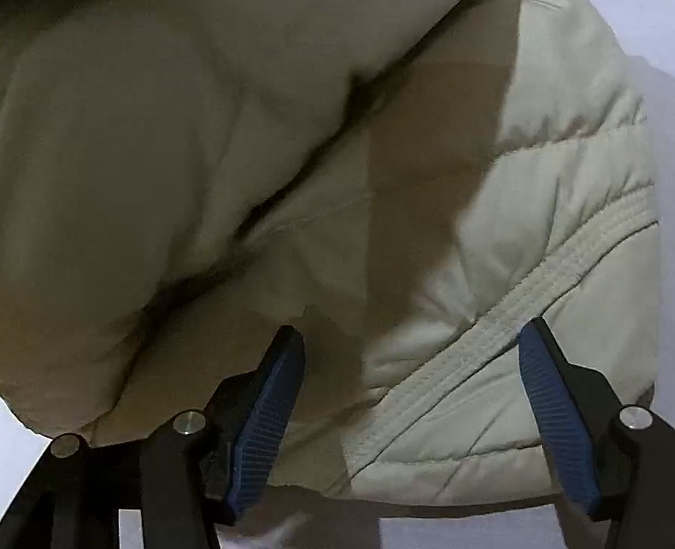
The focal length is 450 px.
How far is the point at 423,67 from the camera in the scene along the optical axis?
0.132m

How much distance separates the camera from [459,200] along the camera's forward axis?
12.3cm

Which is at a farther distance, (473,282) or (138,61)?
(473,282)

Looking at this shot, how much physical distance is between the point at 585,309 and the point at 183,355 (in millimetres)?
117

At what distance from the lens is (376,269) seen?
127 mm

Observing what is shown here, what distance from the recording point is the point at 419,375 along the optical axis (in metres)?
0.122

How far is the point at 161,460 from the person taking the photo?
71 mm

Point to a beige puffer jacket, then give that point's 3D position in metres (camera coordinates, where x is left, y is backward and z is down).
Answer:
(487,255), at (-0.041, -0.118, -0.005)

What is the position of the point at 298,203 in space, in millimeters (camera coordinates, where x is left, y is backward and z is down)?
(12, -133, -21)

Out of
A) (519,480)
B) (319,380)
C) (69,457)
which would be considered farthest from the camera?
(319,380)

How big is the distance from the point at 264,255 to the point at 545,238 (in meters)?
0.082

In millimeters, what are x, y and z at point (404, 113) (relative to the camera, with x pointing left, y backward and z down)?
(-20, -130, -49)

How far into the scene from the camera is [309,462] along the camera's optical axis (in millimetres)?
133

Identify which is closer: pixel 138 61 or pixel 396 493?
pixel 138 61

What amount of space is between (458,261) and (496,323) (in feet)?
0.066

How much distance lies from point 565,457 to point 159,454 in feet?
0.248

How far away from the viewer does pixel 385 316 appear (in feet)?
0.409

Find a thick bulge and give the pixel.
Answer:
(231, 35)

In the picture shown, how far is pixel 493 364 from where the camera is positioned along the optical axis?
0.382 ft
